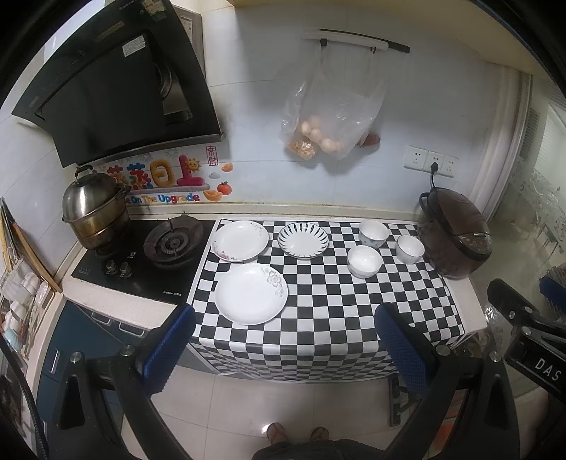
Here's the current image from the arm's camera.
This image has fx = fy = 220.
**Question:** Quick one: depth of the black-and-white chequered counter cloth located at (335, 311)?
A) 330 mm B) 573 mm
**Answer:** B

**Question:** Quick one: depth of the brown rice cooker located at (456, 241)?
A) 511 mm B) 241 mm
**Answer:** A

**Question:** Quick one: depth of the grey flower motif located at (274, 279)?
A) 1312 mm B) 638 mm
**Answer:** B

**Question:** Quick one: depth of the spot at (371, 137)?
A) 4700 mm B) 2388 mm C) 1213 mm D) 616 mm
**Answer:** D

**Question:** Quick one: depth of the spot at (416, 262)?
A) 1079 mm B) 685 mm C) 434 mm
**Answer:** B

**Question:** Quick one: depth of the spot at (219, 226)?
A) 834 mm B) 539 mm
**Answer:** A

**Question:** The spot at (277, 386) is further than the spot at (347, 207) by how much?
A) 87 mm B) 173 mm
**Answer:** B

